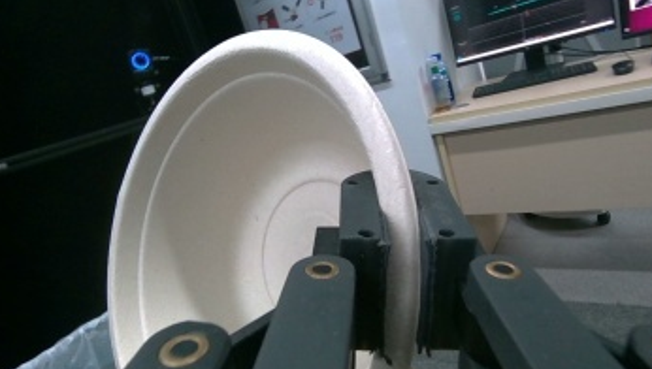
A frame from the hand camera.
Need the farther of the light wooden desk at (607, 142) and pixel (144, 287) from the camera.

The light wooden desk at (607, 142) is the more distant one.

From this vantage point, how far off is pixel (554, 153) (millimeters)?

The depth is 1304 mm.

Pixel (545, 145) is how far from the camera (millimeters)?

It's about 1309 mm away.

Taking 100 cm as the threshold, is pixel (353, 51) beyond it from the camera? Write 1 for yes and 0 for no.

1

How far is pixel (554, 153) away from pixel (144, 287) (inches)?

Just about 55 in.

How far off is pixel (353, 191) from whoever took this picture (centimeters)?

Depth: 10 cm.

